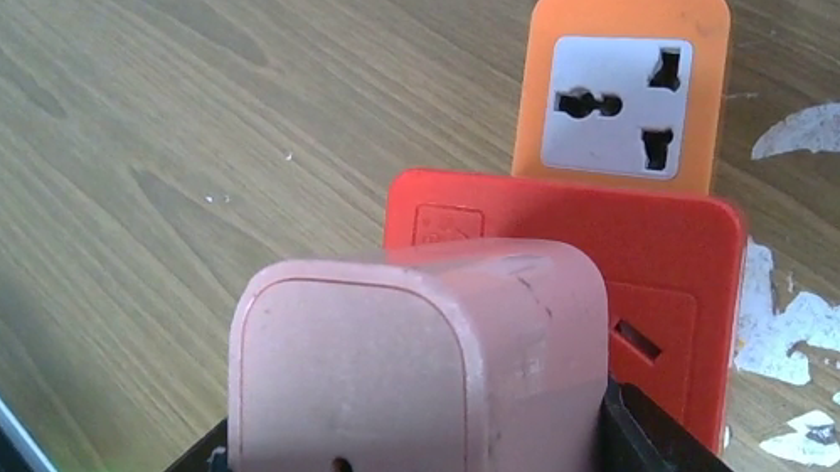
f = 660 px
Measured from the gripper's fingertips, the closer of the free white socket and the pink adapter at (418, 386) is the pink adapter.
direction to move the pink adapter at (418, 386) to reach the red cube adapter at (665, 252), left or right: right
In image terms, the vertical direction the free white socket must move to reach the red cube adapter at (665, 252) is down.
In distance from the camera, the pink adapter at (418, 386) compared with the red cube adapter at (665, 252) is closer.
